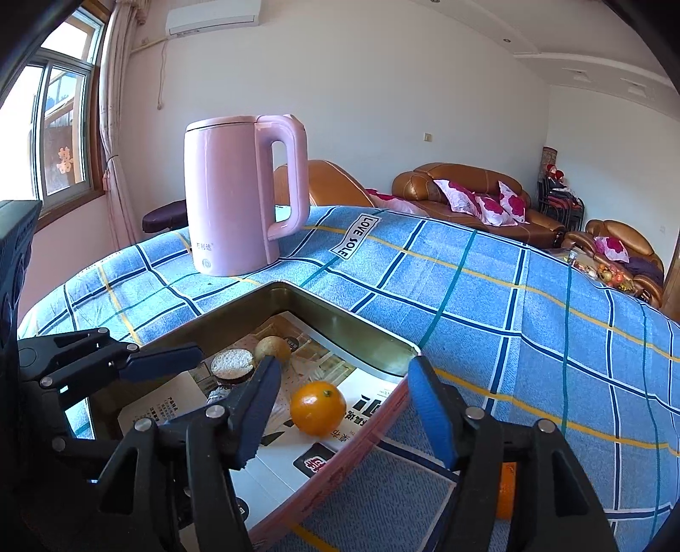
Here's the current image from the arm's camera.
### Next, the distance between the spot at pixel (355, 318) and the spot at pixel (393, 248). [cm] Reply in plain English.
distance from the spot at pixel (355, 318) to the spot at pixel (393, 248) is roughly 18.3 cm

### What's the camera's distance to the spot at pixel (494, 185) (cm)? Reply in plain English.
Looking through the camera, the spot at pixel (494, 185) is about 241.3 cm away.

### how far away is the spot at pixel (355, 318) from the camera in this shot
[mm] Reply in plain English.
The estimated depth of the spot at pixel (355, 318) from the camera is 193 mm.

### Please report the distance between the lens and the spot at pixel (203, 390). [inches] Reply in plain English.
From the viewpoint of this photo, the spot at pixel (203, 390) is 6.8 in away.

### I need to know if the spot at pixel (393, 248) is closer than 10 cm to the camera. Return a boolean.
False

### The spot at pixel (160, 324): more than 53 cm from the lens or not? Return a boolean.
False

